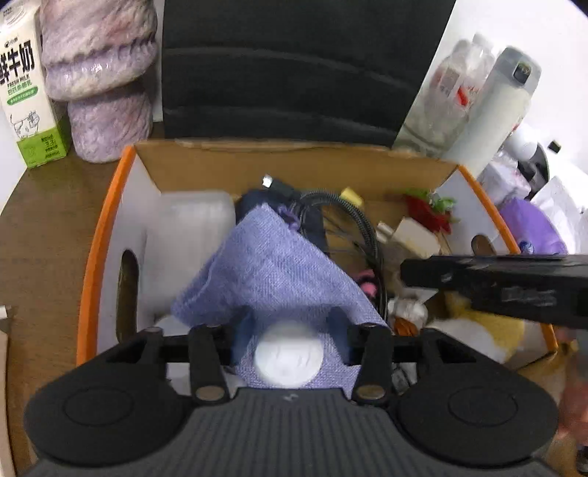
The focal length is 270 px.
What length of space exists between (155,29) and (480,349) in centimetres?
39.4

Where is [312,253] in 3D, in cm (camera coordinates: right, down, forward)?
(1.2, 0.4, 16.6)

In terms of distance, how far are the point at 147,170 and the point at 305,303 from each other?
0.160 metres

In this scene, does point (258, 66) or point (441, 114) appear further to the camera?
point (441, 114)

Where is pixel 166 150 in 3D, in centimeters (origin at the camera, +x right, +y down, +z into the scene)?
(-9.6, -7.3, 18.6)

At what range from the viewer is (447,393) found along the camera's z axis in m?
0.052

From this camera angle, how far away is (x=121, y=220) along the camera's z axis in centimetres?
15.1

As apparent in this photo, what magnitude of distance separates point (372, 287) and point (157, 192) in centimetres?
18.6

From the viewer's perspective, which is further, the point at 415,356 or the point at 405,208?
the point at 405,208

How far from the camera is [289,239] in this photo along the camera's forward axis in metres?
0.165

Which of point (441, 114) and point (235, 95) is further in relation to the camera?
point (441, 114)

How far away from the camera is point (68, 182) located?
0.749ft

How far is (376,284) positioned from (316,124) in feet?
0.574

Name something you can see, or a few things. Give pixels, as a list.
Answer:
- milk carton (28, 92)

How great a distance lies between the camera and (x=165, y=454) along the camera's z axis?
37 millimetres

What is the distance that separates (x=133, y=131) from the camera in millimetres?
254

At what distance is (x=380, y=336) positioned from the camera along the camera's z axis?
0.297 ft

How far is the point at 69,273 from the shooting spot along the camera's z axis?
0.176 m
